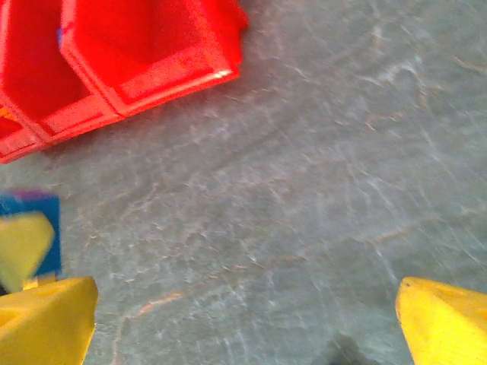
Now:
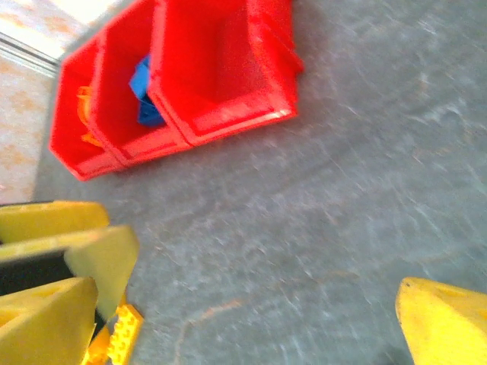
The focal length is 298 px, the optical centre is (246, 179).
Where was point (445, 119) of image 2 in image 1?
[400, 79]
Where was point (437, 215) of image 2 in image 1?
[391, 188]
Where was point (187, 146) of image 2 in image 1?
[117, 117]
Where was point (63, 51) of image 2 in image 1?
out of view
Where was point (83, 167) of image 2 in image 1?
[2, 148]
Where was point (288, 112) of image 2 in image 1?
[229, 72]
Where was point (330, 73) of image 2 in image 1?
[276, 29]
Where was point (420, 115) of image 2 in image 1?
[373, 75]
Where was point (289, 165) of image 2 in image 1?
[232, 137]
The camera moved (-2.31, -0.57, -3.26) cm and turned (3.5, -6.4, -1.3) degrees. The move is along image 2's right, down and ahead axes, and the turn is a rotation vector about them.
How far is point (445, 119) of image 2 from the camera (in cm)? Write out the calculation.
Match in image 1: (400, 79)
Lens distortion: small
With the camera's turn undone = (400, 79) rotated by (-3.5, 6.4, 1.3) degrees = (444, 97)
Disparity in y = 97 − 119 = -22 px
Pixels from centre = 97 − 179 = -82 px
Depth = (focal length × move down − pixels from centre × move ahead) ÷ disparity = (298 × (-0.57) − (-82) × (-3.26)) ÷ (-22) = (-169.86 − 267.32) ÷ (-22) = -437.18 ÷ (-22) = 19.9 cm
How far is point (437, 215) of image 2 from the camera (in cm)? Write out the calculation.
Match in image 1: (391, 188)
Lens distortion: small
With the camera's turn undone = (391, 188) rotated by (-3.5, 6.4, 1.3) degrees = (435, 211)
Disparity in y = 211 − 215 = -4 px, too small to triangulate
Depth by eye ≈ 19.3 cm
